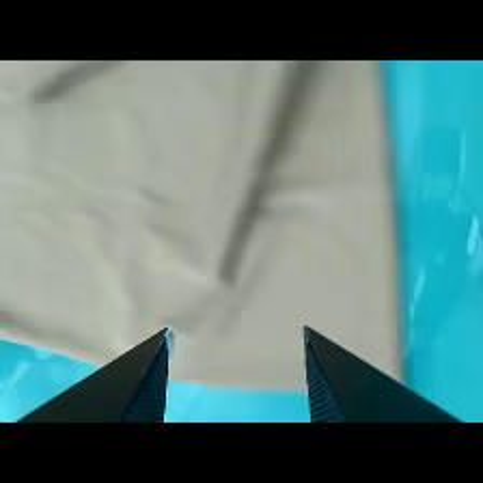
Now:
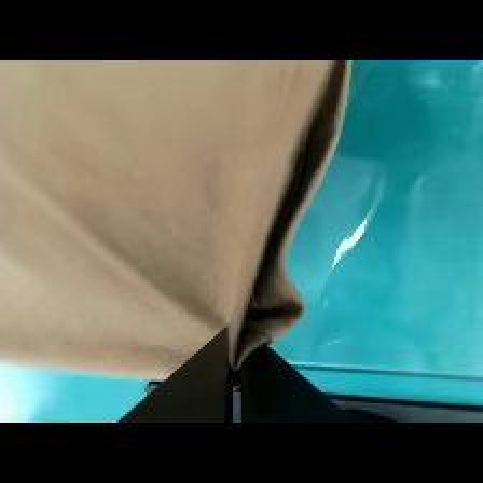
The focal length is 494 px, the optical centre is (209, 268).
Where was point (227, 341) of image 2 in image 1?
on the gripper
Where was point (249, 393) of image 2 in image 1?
on the gripper
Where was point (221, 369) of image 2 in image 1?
on the gripper
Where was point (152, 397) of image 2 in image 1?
on the gripper
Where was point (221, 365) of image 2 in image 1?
on the gripper
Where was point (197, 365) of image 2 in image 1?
on the gripper
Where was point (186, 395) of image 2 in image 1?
on the gripper
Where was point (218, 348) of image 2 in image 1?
on the gripper
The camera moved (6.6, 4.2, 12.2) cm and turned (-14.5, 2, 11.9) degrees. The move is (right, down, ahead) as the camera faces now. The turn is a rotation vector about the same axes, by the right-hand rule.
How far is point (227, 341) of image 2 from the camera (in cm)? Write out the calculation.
In image 1: it moves with the camera, so can't triangulate
Depth by eye ≈ 15.4 cm
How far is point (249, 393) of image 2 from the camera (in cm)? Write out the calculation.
In image 1: it moves with the camera, so can't triangulate
Depth by eye ≈ 12.2 cm
